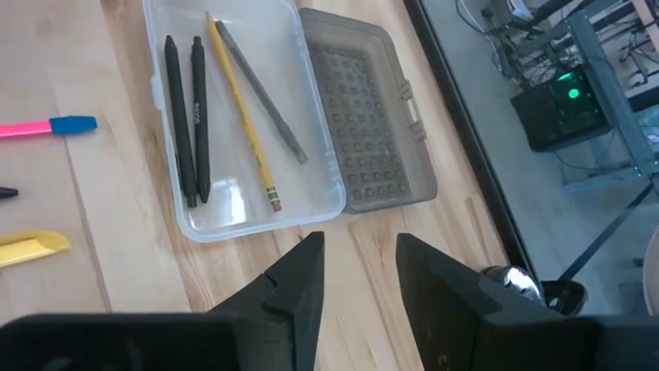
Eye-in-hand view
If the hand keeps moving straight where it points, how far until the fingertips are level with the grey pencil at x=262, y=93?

around 22.0 centimeters

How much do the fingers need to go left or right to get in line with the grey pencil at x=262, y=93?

left: 7.4 centimeters

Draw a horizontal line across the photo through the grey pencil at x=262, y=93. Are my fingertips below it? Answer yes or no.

yes

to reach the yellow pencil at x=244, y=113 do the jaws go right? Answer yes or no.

no

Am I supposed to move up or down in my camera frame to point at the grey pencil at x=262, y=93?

up

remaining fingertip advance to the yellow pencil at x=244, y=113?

around 19.7 centimeters

